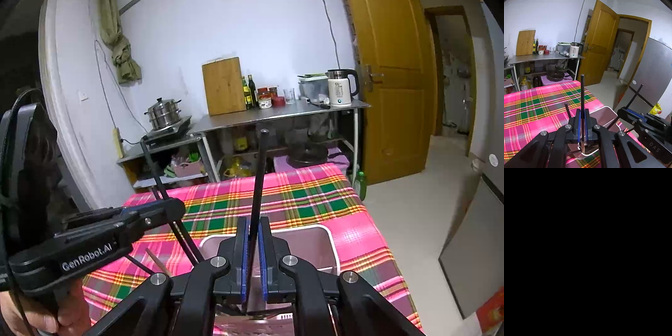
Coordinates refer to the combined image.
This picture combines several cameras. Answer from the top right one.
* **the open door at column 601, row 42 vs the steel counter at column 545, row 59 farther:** the open door
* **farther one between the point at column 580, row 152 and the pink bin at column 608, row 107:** the pink bin at column 608, row 107
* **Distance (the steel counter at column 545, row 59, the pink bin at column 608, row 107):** 101 cm
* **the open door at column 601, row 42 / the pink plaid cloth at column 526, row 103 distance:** 163 cm
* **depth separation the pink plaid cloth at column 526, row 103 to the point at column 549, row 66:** 103 cm
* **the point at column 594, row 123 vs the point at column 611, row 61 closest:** the point at column 594, row 123
